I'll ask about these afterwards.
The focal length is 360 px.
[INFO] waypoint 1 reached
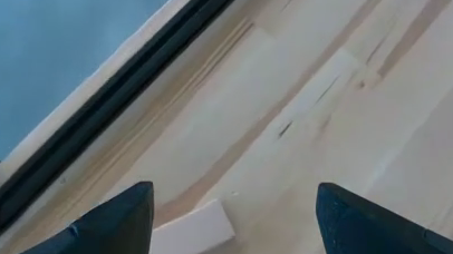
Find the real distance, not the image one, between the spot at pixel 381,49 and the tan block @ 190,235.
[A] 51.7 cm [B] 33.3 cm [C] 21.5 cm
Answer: [C]
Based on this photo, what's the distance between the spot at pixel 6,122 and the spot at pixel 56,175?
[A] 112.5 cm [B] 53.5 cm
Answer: [A]
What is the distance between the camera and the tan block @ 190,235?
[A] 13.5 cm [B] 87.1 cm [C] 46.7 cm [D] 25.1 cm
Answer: [D]
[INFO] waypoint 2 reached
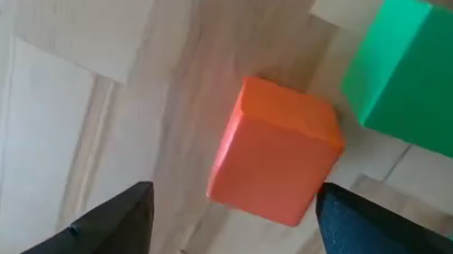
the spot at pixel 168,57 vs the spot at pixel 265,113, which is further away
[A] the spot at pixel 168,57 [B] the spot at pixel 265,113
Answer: [A]
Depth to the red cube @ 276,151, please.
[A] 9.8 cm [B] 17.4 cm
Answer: [A]
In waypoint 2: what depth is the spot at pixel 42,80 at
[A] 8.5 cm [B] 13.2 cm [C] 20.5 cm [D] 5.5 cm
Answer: [B]
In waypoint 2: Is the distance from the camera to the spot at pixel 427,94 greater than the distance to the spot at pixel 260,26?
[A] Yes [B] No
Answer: [B]
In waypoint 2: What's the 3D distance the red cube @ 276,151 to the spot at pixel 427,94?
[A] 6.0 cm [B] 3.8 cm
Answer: [B]
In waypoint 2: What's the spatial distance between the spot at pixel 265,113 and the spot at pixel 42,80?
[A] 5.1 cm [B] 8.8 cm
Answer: [B]
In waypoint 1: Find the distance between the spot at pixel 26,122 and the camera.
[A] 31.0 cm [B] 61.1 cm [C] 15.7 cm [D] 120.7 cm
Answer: [D]
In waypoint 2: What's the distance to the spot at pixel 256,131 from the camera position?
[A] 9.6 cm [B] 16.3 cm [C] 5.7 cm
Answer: [A]
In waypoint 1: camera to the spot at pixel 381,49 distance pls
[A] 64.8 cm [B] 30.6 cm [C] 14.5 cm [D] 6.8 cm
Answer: [B]
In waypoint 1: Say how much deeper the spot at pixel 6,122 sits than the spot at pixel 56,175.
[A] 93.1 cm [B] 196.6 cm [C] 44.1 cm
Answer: [A]
